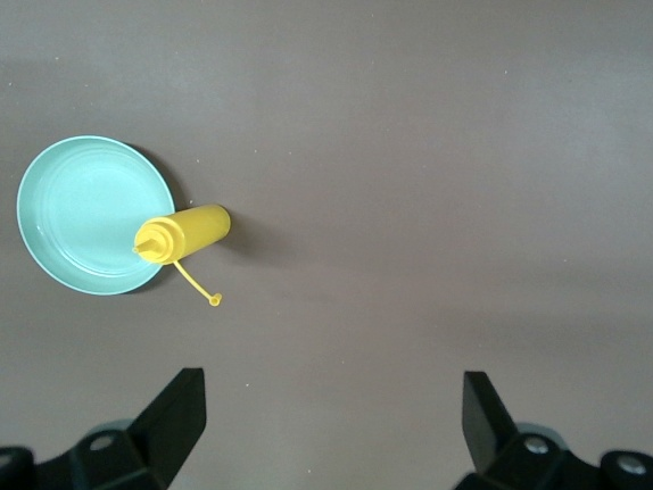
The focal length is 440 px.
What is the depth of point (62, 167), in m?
0.544
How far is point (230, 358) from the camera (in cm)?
58.5
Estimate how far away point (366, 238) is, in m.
0.553
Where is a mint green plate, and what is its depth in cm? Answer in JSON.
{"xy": [89, 190], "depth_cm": 55.2}
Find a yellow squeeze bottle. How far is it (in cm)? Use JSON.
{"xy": [165, 240], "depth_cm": 40.3}
